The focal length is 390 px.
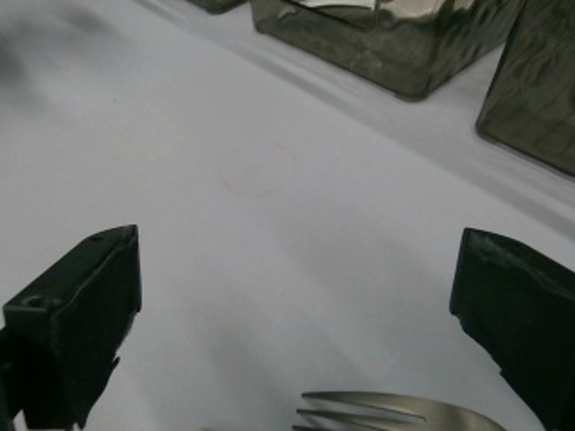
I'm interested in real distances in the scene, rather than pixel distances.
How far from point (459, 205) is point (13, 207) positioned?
0.219 m

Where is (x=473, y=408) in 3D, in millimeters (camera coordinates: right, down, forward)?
(57, 59, 124)

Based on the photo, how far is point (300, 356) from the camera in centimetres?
13.7

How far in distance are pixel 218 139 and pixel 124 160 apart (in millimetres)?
53

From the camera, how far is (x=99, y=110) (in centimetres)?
24.5

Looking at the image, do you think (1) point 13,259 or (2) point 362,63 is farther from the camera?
(2) point 362,63

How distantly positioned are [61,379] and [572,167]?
20.9 centimetres

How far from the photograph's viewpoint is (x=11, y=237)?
18.1cm

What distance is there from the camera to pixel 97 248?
2.96 inches

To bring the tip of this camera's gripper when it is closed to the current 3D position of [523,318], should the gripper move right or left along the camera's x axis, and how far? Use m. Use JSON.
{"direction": "right", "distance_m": 0.044}

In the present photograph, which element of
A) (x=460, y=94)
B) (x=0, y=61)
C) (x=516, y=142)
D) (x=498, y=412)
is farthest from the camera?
(x=0, y=61)

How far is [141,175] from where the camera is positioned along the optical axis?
203 mm

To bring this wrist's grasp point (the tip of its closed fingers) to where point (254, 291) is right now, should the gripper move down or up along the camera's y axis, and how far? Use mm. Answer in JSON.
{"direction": "down", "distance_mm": 24}

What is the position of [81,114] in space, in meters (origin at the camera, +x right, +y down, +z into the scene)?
(-0.135, -0.066, 0.244)

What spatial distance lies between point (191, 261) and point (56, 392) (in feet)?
0.354

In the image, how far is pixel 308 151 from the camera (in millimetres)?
205

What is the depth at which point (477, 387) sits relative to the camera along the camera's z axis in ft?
0.419

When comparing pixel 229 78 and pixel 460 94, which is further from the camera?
pixel 229 78

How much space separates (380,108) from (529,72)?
0.234 feet

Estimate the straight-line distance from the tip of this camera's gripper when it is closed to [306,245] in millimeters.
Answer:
55

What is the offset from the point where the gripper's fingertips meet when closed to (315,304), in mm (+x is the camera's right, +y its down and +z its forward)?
(10, 27, 36)

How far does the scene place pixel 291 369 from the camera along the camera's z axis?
13.4cm

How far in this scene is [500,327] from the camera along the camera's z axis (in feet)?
0.270

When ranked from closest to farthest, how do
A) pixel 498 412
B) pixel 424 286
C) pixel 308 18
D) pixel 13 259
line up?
pixel 498 412 → pixel 424 286 → pixel 13 259 → pixel 308 18

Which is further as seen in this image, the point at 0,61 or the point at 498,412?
the point at 0,61

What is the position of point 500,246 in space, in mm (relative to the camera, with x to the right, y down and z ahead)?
(43, 6, 82)

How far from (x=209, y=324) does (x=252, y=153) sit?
0.097 metres
